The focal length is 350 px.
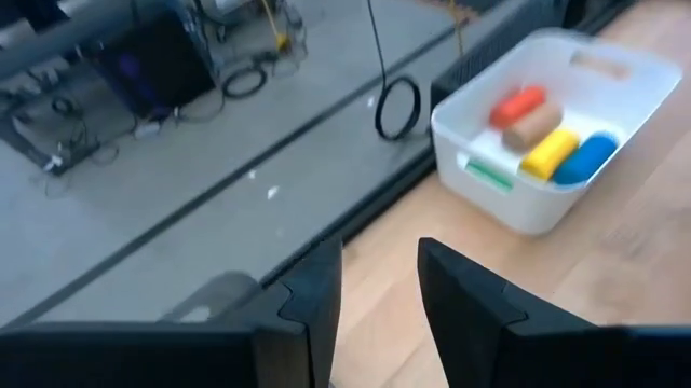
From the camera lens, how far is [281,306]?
0.064 meters

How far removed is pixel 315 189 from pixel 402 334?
1.254m

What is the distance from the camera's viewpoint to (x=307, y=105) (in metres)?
1.909

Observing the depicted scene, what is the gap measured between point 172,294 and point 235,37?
2.023 metres

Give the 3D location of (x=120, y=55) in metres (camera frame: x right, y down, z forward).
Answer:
(-1.203, -0.751, 1.830)

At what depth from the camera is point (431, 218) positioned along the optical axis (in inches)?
13.78

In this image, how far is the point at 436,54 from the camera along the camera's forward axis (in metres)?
2.019

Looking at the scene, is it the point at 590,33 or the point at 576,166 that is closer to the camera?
the point at 576,166

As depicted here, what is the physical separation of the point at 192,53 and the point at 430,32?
1.440 m

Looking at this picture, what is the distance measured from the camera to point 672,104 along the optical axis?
1.278 feet

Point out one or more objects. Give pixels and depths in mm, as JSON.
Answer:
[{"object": "white bin", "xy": [551, 128], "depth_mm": 365}]

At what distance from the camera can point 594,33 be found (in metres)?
0.486

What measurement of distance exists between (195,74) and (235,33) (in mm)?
719

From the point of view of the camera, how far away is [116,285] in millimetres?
1393

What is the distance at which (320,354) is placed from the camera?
0.071 m

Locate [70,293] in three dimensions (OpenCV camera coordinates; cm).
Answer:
(-112.7, 39.2, 140.7)

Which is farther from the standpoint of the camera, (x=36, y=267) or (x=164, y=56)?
(x=164, y=56)

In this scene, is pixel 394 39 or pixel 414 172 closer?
pixel 414 172
